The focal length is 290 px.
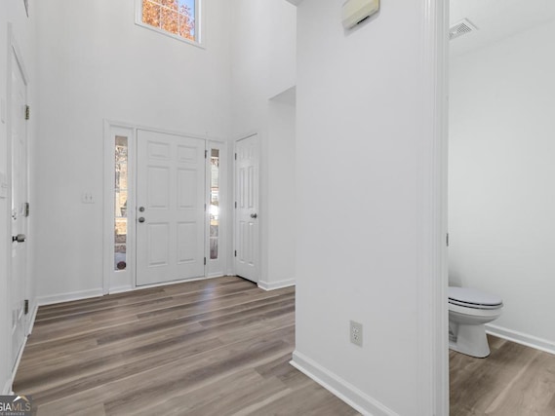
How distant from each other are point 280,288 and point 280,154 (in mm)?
1732

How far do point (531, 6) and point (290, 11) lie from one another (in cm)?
233

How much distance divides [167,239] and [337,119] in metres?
3.05

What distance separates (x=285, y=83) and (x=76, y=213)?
2.84 meters

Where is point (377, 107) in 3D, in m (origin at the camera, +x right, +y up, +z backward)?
(0.50, 0.50, -1.42)

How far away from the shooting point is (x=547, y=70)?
2.15 metres

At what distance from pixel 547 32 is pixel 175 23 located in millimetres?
4236

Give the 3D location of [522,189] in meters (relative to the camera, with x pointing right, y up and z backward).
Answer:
(1.97, 0.15, -2.28)

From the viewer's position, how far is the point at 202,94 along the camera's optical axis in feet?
13.7

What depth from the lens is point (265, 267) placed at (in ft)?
12.0

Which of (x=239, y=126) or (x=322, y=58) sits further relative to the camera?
(x=239, y=126)

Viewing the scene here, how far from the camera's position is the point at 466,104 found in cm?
263

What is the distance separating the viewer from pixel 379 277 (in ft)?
4.60

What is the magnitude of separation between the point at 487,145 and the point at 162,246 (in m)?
3.79

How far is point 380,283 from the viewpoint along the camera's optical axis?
1.40 meters

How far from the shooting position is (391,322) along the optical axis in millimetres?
1346

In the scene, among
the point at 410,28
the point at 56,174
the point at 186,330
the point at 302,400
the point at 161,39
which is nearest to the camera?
the point at 410,28

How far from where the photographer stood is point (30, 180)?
2.67m

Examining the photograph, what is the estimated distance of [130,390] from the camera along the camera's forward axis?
1659 mm

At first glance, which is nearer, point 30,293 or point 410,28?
point 410,28

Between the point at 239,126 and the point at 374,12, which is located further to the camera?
the point at 239,126

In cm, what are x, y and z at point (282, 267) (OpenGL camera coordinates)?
(7, -78, -377)

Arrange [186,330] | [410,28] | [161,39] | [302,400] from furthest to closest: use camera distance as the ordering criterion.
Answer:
1. [161,39]
2. [186,330]
3. [302,400]
4. [410,28]
